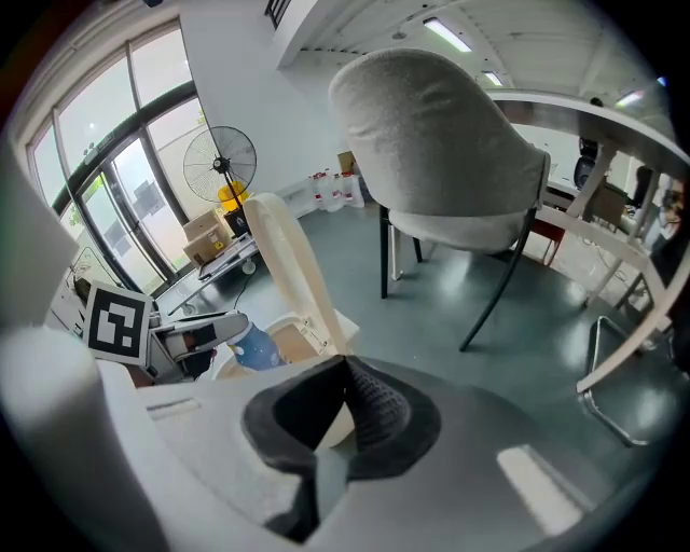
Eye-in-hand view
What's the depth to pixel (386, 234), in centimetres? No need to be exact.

64 cm

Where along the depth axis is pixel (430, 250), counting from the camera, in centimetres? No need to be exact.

104 cm

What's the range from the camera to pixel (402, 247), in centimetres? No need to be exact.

115 cm

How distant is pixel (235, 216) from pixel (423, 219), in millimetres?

2324 mm

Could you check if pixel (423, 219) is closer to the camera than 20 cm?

No

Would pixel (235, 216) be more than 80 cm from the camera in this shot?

Yes

